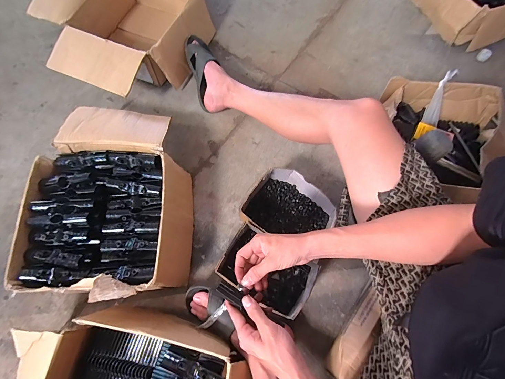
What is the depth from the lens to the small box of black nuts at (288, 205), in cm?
67.3
